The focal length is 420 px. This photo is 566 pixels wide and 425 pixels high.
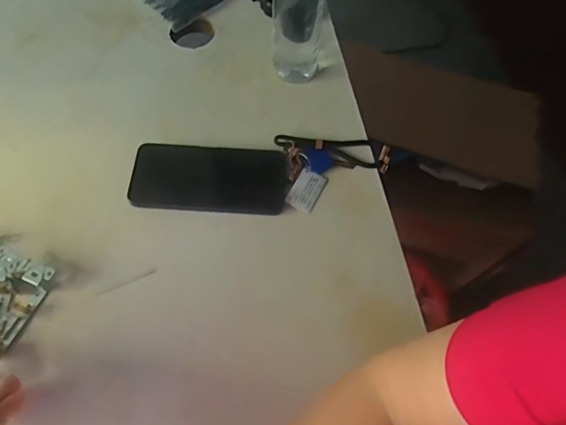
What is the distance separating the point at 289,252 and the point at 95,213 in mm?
206

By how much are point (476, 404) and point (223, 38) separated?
1.633 ft

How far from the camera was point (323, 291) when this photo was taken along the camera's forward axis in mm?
416

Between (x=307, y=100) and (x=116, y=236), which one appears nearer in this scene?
(x=116, y=236)

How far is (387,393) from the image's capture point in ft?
0.993

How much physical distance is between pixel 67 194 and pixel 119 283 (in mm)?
114

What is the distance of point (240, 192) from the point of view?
453 mm

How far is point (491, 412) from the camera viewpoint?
0.827ft

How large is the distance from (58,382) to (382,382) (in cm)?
27.9

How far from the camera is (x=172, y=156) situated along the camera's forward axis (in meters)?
0.470

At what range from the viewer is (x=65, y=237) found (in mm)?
435

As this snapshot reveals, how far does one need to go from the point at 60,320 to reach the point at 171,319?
0.338 feet

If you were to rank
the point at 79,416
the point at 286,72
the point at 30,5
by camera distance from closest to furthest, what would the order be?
the point at 79,416, the point at 286,72, the point at 30,5

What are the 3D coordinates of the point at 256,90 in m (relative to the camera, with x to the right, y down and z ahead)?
(-0.034, -0.155, 0.538)

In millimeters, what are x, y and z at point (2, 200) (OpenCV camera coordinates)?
(-290, -12, 437)

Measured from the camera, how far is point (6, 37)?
0.553m

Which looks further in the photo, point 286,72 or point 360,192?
point 286,72

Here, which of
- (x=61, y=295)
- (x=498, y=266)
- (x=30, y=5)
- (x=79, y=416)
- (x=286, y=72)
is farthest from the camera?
(x=498, y=266)

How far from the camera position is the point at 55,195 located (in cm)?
44.2

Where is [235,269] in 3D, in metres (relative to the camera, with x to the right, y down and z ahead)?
(-0.047, 0.057, 0.424)

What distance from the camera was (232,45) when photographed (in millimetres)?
558

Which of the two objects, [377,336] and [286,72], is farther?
[286,72]
